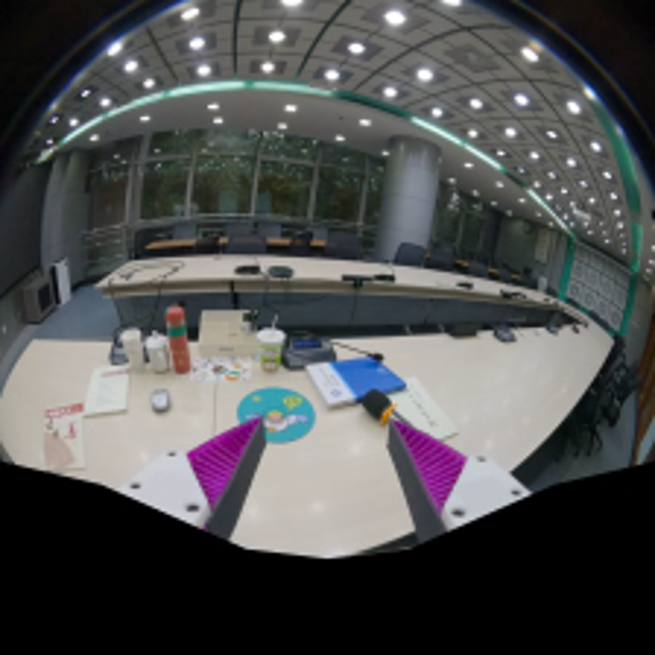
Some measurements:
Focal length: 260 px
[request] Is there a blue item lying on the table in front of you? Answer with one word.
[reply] Yes
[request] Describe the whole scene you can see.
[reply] You are looking through a wide fisheye view at a large meeting room with long pale tables, dark chairs, a thick grey column and many ceiling lights. On the nearest table are a red bottle, some white containers, a cup with a straw, a round teal mat, papers, a blue and white item and a black microphone-like object. Your two gripper fingers, with purple ribbed inner pads, reach in from the bottom of the view.
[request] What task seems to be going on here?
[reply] The gripper is held open over a table of everyday items, perhaps about to pick up or move one of them.
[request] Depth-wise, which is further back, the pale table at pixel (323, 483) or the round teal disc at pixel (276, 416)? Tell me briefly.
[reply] It's the round teal disc.
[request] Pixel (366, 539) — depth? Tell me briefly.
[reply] Its depth is about 0.368 m.
